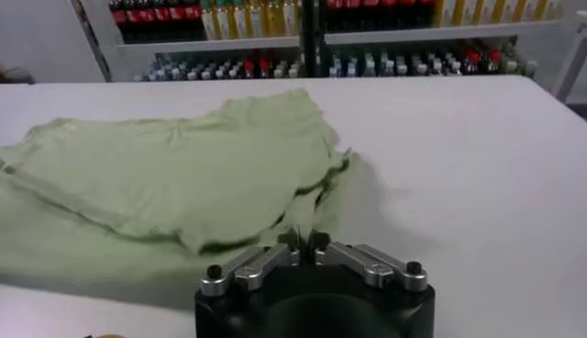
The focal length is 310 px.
As seen in the photo, which lies farther from the camera: point (147, 15) or point (195, 247)?
Answer:
Point (147, 15)
Estimate the extra distance from the camera to point (464, 25) compared with point (67, 274). (in inches)
Answer:
35.1 inches
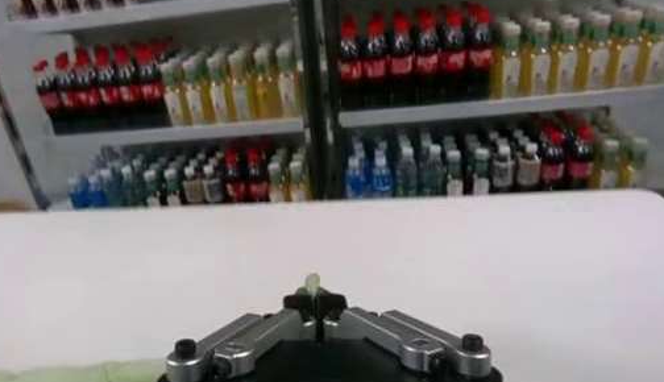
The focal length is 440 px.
As seen in the photo, which lies farther from the camera: point (218, 5) or point (499, 274)?
Answer:
Point (218, 5)
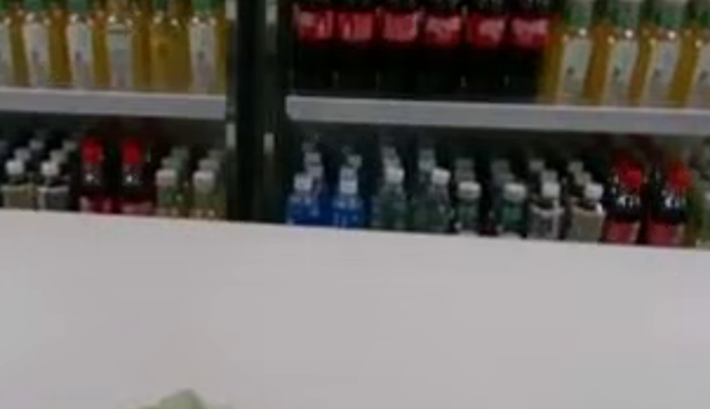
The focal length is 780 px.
As seen in the photo, which lies farther from the camera: point (327, 271) or point (109, 85)?
Answer:
Point (109, 85)
